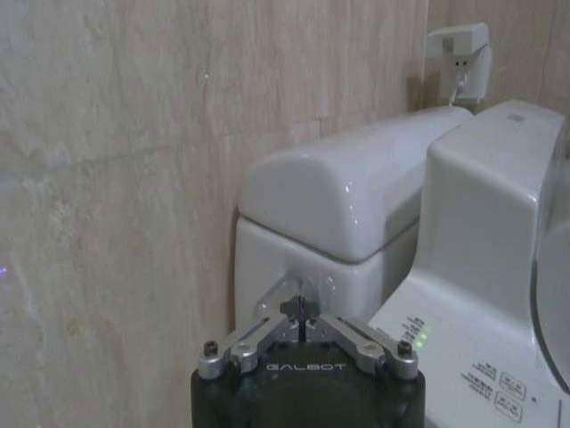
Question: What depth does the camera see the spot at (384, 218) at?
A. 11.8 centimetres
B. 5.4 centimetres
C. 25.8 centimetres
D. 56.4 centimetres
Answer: C

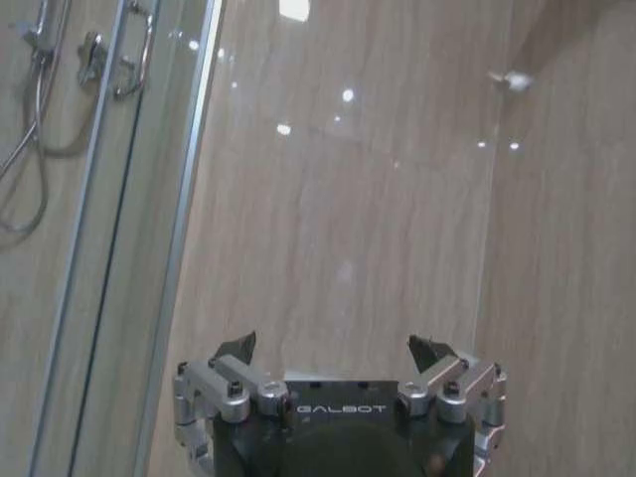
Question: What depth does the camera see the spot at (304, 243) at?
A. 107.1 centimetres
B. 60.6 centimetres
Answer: A

